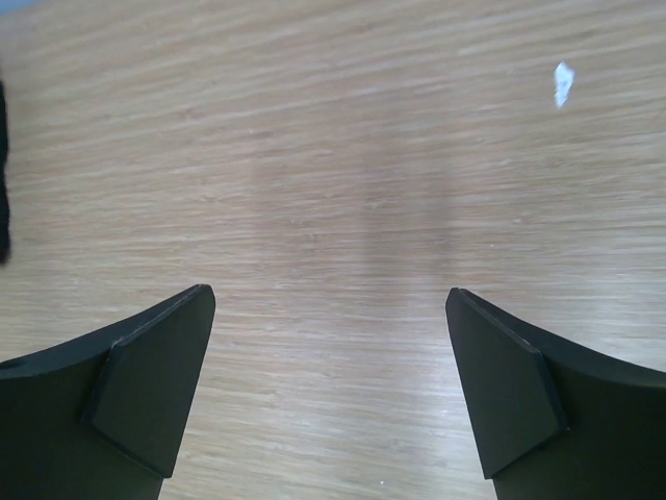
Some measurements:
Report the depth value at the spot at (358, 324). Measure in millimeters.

318

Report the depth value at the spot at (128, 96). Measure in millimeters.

407

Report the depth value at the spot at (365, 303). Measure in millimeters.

316

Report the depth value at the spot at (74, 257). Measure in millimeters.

432

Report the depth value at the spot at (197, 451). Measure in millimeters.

372

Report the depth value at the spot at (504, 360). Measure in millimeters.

100

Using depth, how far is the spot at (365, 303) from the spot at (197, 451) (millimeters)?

215

